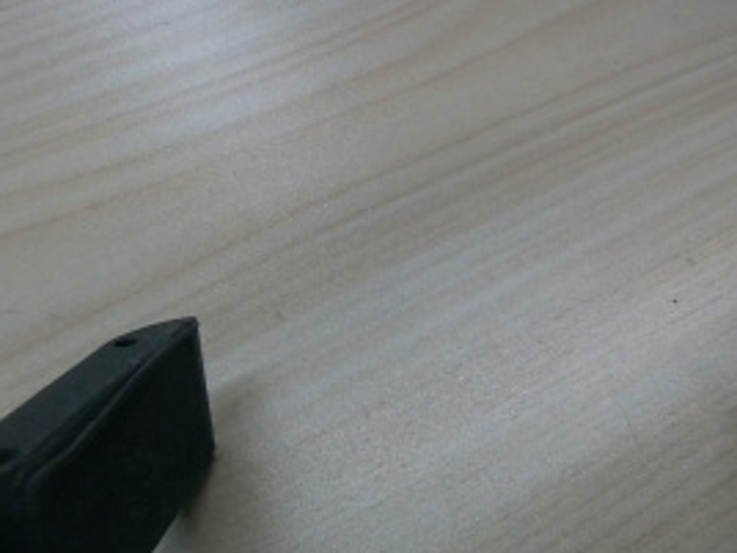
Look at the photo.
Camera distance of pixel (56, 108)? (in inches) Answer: Roughly 7.0 inches from the viewpoint.
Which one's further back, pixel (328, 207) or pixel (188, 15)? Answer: That would be pixel (188, 15).
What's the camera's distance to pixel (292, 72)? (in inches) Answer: I'd estimate 7.0 inches.
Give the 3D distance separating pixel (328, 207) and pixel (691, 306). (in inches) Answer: They're about 3.5 inches apart.
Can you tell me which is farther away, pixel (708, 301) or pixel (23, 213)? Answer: Pixel (23, 213) sits farther back.
